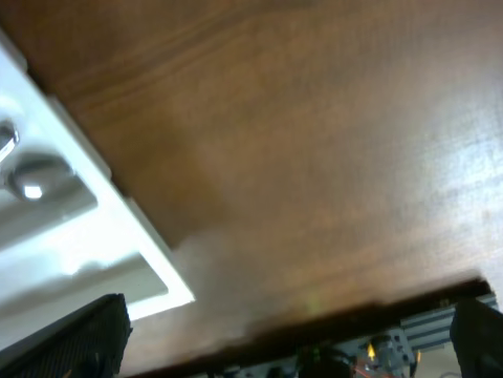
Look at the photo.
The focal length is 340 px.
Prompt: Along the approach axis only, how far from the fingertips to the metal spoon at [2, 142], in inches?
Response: 8.3in.

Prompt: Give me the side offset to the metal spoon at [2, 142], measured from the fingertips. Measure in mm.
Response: 250mm left.

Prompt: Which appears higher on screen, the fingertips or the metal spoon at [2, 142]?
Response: The metal spoon at [2, 142].

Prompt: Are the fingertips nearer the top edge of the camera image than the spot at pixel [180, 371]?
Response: Yes.

